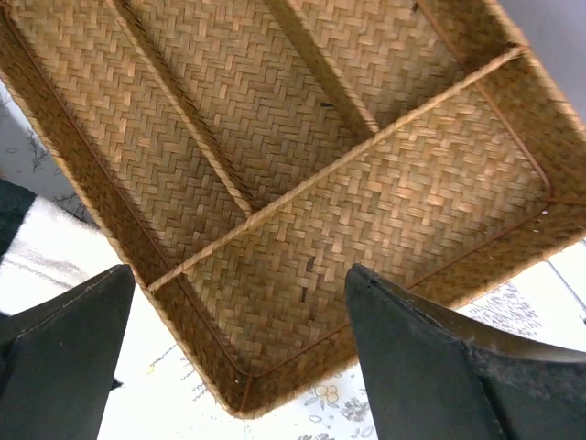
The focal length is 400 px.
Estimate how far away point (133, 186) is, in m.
0.303
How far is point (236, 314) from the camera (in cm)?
29.8
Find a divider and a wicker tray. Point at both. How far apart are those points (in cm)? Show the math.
Divider: at (357, 148), depth ≈ 22.5 cm
Wicker tray: at (290, 139), depth ≈ 28.1 cm
Gap across the image ≈ 3.5 cm
Depth gap = 28.1 - 22.5 = 5.6 cm
Distance = √(gap across the image² + depth gap²) = √(3.5² + 5.6²) = 6.6 cm
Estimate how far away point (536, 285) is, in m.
0.264
